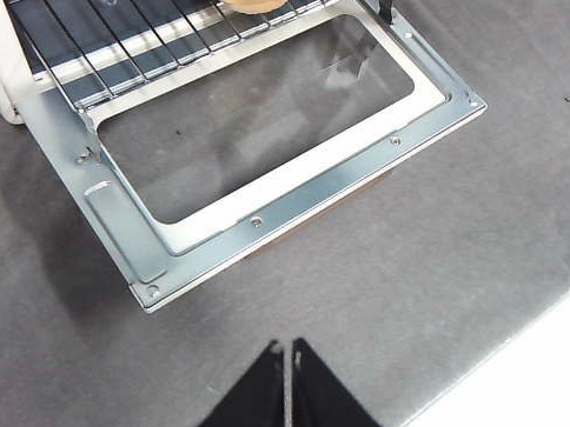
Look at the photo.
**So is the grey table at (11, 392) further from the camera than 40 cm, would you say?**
no

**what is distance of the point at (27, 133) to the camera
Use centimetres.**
approx. 38.1 cm

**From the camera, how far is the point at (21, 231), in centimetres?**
approx. 34.9 cm

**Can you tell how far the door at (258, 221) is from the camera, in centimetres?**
approx. 33.6 cm

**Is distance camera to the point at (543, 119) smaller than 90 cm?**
yes

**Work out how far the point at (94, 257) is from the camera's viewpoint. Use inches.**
approx. 13.8 in

